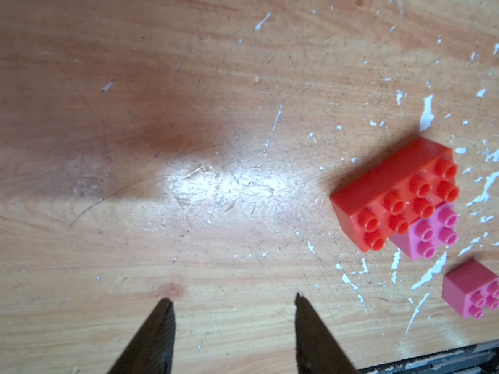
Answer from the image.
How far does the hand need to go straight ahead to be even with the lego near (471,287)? 78 millimetres.
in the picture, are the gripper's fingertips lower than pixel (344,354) No.
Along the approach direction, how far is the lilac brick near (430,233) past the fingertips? 55 millimetres.
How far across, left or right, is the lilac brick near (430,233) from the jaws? Right: 118 millimetres.
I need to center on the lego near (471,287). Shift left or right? Right.
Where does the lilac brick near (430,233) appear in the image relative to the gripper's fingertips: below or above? Above.
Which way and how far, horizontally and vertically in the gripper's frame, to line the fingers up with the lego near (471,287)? Right: 192 millimetres / down: 86 millimetres.
